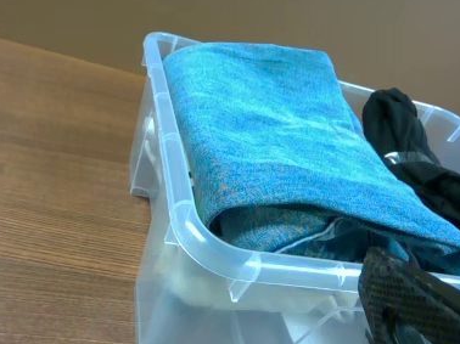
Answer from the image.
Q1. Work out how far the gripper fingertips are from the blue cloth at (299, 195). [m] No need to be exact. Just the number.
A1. 0.13

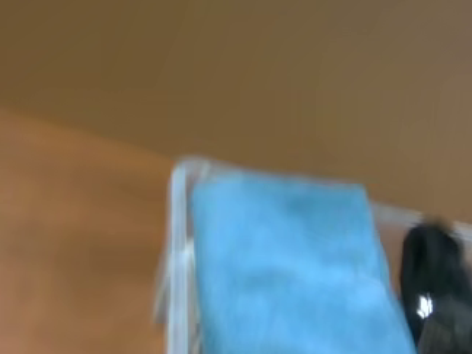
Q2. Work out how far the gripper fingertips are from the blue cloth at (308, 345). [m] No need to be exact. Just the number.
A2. 0.24

